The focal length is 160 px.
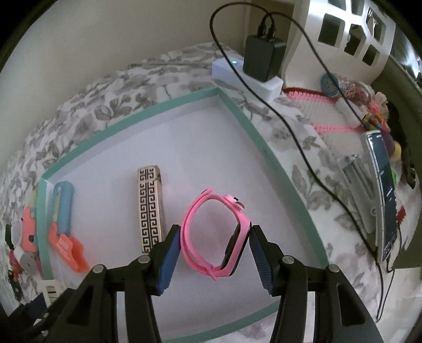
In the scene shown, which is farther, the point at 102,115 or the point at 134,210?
the point at 102,115

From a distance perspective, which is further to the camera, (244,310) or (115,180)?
(115,180)

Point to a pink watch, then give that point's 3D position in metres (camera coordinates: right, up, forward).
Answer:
[218, 237], at (0.004, -0.045, 0.135)

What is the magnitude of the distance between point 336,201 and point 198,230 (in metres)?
0.156

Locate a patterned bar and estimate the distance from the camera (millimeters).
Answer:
(150, 208), 130 millimeters

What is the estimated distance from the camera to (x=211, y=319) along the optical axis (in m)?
0.107

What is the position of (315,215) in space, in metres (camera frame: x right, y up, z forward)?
(0.105, -0.030, 0.143)

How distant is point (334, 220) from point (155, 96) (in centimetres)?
29.4

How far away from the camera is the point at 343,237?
0.132 m

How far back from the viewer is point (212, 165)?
162mm

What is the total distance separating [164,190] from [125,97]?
19.4cm

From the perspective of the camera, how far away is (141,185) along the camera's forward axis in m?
0.138

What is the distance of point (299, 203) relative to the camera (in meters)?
0.124

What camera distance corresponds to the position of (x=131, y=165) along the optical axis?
0.164 meters

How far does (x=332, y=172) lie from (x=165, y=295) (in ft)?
0.740

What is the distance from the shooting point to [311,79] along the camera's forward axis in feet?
0.730

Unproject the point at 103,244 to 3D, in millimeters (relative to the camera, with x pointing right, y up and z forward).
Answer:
(-115, -61, 131)

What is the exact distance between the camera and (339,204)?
0.478 feet
